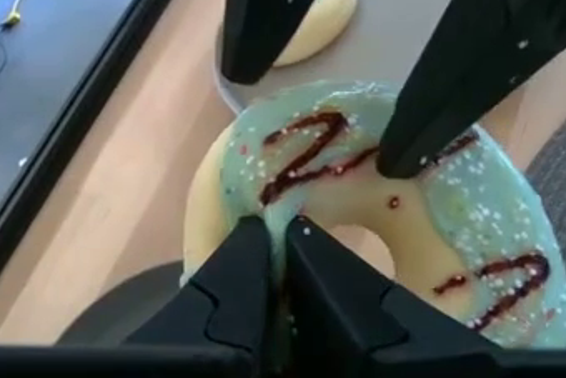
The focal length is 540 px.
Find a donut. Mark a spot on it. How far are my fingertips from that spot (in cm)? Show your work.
Where the fingertips would meet: at (274, 248), depth ≈ 11.0 cm
Donut: at (458, 220), depth ≈ 10.6 cm
Ahead = object depth - fingertip depth = 10.6 - 11.0 = -0.4 cm
Right of the fingertips ≈ 3.6 cm
Down from the fingertips ≈ -0.6 cm
Straight-line distance = √(ahead² + right² + down²) = √((-0.4)² + 3.6² + (-0.6)²) = 3.7 cm
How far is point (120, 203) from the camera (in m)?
0.350
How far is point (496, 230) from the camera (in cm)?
10.4
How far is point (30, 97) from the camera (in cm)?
236.4
